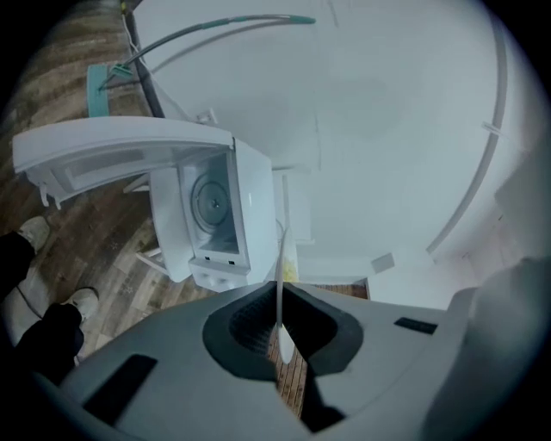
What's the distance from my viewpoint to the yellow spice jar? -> Not in the image
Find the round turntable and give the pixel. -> (213, 201)
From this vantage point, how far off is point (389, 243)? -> About 93.6 centimeters
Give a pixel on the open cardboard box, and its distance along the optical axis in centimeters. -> Not in the image
